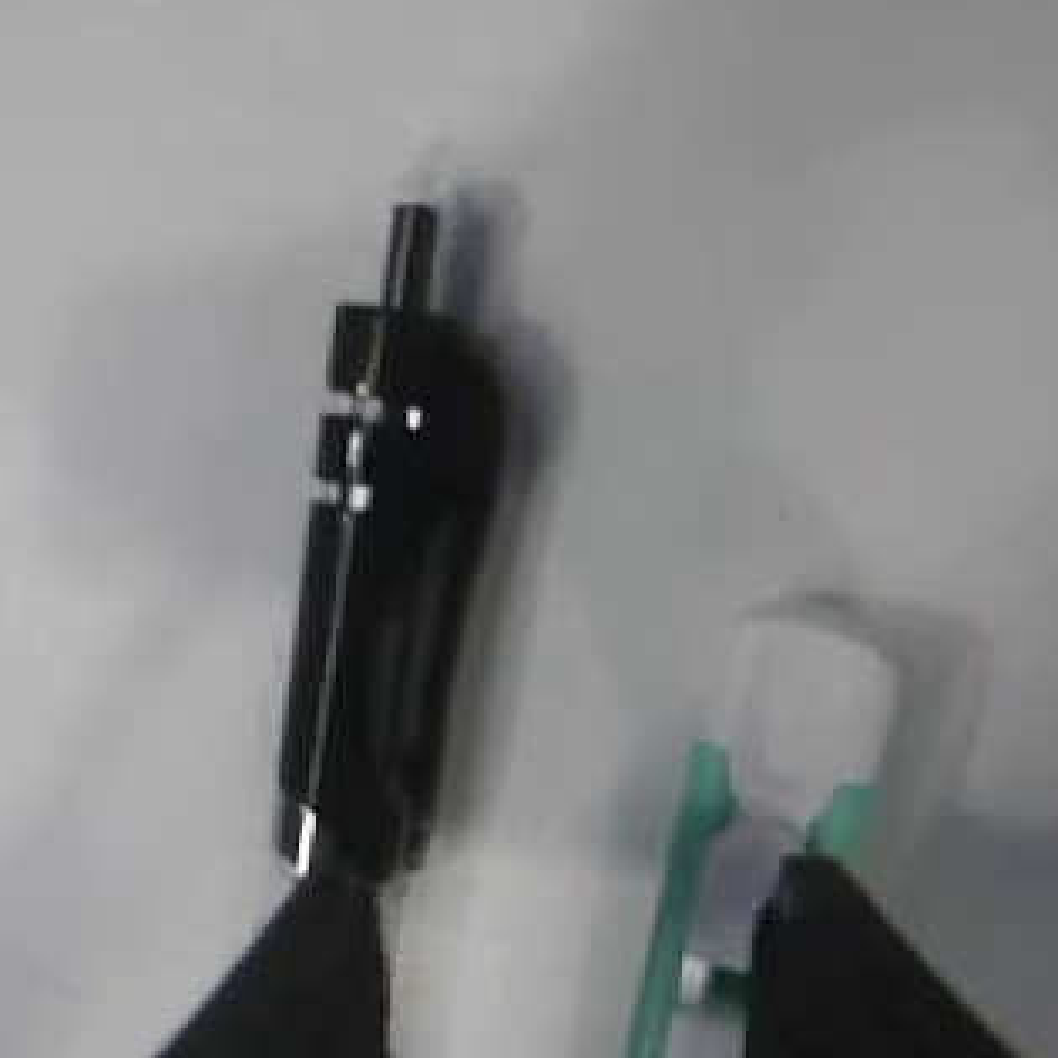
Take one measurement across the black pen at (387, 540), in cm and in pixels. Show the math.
True span: about 1.5 cm
Edges: (305, 530), (485, 552)
Span in pixels = sqrt((485 - 305)^2 + (552 - 530)^2) = 181 px
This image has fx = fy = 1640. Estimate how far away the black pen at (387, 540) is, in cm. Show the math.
Depth = focal length * true span / span in pixels = 1640 * 1.5 / 181 = 13.6 cm
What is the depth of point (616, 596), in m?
0.14
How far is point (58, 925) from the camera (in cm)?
15.4
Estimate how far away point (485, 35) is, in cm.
14.1
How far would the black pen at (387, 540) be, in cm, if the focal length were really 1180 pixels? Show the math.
Depth = focal length * true span / span in pixels = 1180 * 1.5 / 181 = 9.8 cm
